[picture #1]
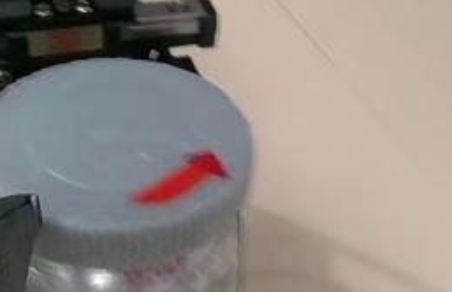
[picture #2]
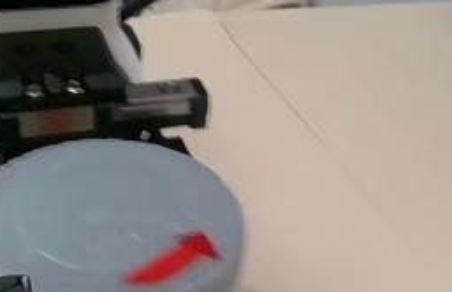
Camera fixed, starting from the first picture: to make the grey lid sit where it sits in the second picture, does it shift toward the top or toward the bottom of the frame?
toward the bottom
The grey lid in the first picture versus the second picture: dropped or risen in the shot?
risen
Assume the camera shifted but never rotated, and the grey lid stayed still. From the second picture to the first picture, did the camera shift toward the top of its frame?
no
